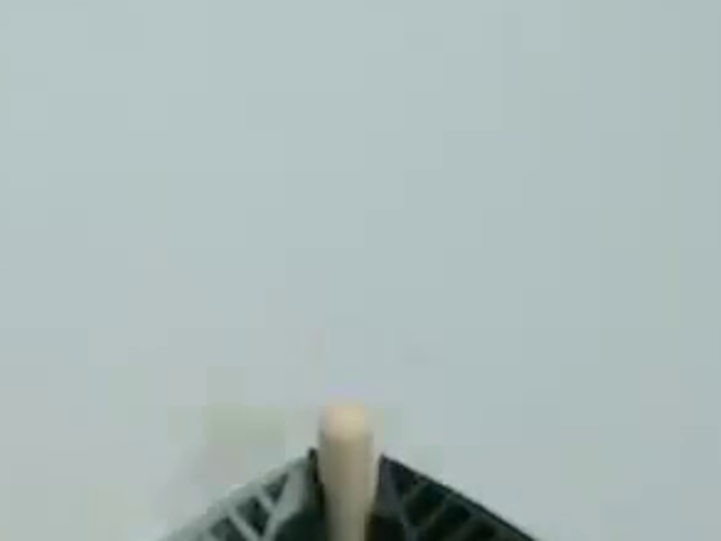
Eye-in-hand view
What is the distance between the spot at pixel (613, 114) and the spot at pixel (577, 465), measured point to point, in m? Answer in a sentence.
Between the spot at pixel (613, 114) and the spot at pixel (577, 465), the distance is 0.12 m.
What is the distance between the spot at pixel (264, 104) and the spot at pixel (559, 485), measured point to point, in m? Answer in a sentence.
Between the spot at pixel (264, 104) and the spot at pixel (559, 485), the distance is 0.16 m.
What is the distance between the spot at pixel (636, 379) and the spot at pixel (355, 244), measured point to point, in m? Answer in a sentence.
Between the spot at pixel (636, 379) and the spot at pixel (355, 244), the distance is 0.11 m.
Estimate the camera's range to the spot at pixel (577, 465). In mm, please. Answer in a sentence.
Looking through the camera, the spot at pixel (577, 465) is about 382 mm away.
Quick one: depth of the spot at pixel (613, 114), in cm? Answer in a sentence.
The range from the camera to the spot at pixel (613, 114) is 38 cm.
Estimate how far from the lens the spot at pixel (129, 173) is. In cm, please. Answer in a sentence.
In this image, the depth of the spot at pixel (129, 173) is roughly 35 cm.
